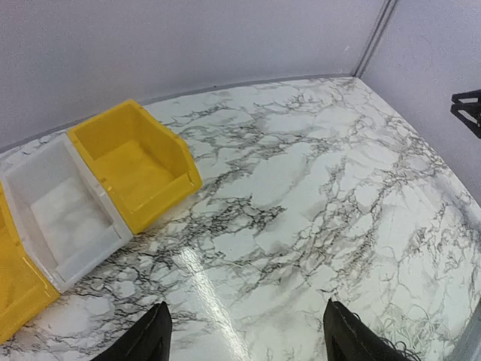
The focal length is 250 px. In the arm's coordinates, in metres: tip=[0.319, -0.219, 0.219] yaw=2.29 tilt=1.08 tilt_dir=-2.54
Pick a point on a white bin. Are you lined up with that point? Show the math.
White bin: pixel (71, 226)
Going straight down, the gripper lands at: (213, 338)
Offset right in the picture ≈ -0.213 m
Offset up in the picture ≈ 0.124 m
Picture right, in the arm's axes = (cos(yaw), sin(yaw)) = (cos(2.29), sin(2.29)) = (-0.659, 0.752)
Picture up, in the arm's axes = (-sin(yaw), cos(yaw)) = (-0.752, -0.659)
Move = offset right × picture right + offset up × picture up = -0.213 × (-0.659, 0.752) + 0.124 × (-0.752, -0.659) = (0.047, -0.242) m
Goal = tip + move = (0.319, -0.219) + (0.047, -0.242) = (0.366, -0.461) m
Length of the move = √(0.047² + (-0.242)²) = 0.247 m
Lined up (within 0.02 m)? 0.247 ≥ 0.02, so no
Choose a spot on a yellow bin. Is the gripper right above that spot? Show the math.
Yellow bin: pixel (143, 165)
Going straight down, the gripper lands at: (213, 338)
Offset right in the picture ≈ -0.126 m
Offset up in the picture ≈ 0.245 m
Picture right, in the arm's axes = (cos(yaw), sin(yaw)) = (cos(2.29), sin(2.29)) = (-0.659, 0.752)
Picture up, in the arm's axes = (-sin(yaw), cos(yaw)) = (-0.752, -0.659)
Move = offset right × picture right + offset up × picture up = -0.126 × (-0.659, 0.752) + 0.245 × (-0.752, -0.659) = (-0.101, -0.256) m
Goal = tip + move = (0.319, -0.219) + (-0.101, -0.256) = (0.218, -0.475) m
Length of the move = √((-0.101)² + (-0.256)²) = 0.275 m
Lined up (within 0.02 m)? 0.275 ≥ 0.02, so no
